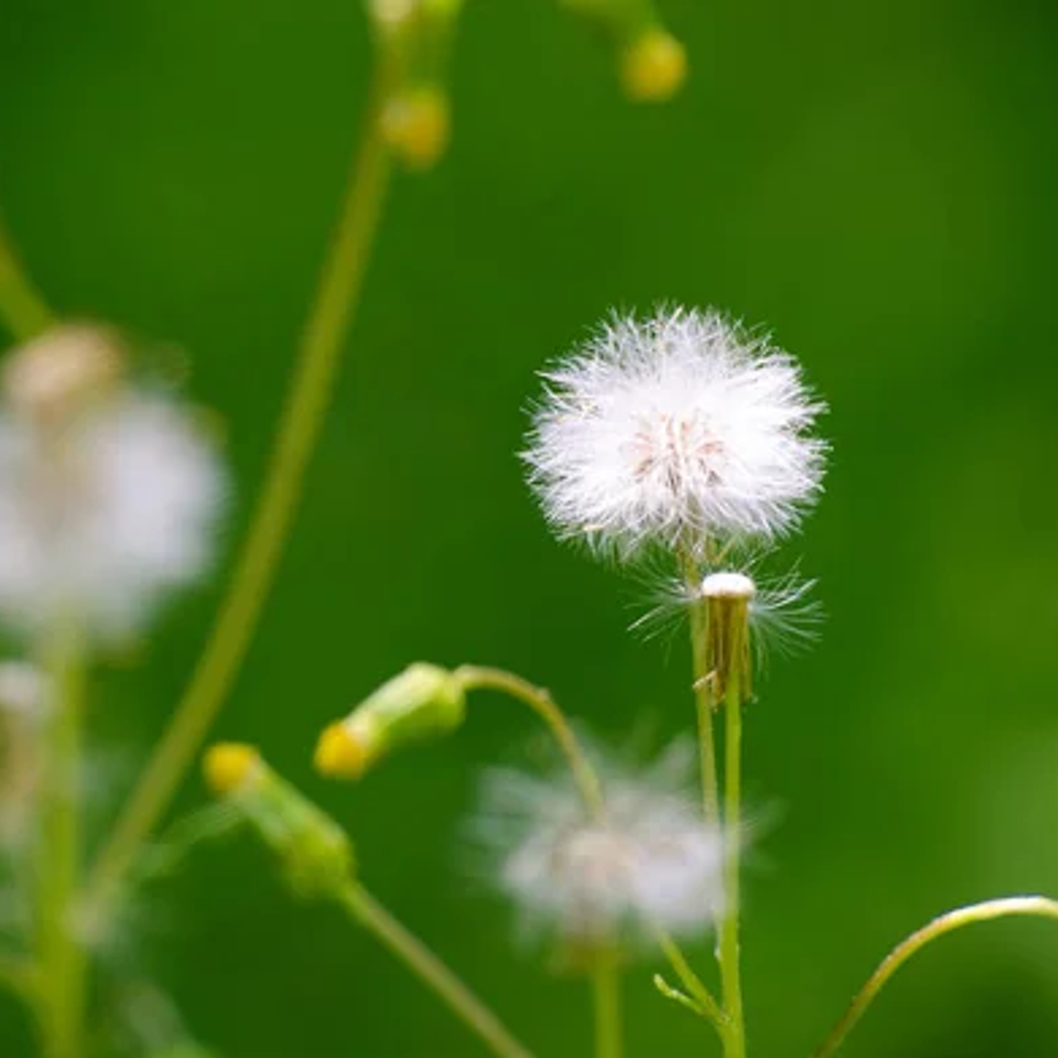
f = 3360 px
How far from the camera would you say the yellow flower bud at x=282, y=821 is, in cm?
17.4cm
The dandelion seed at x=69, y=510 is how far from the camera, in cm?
21.3cm
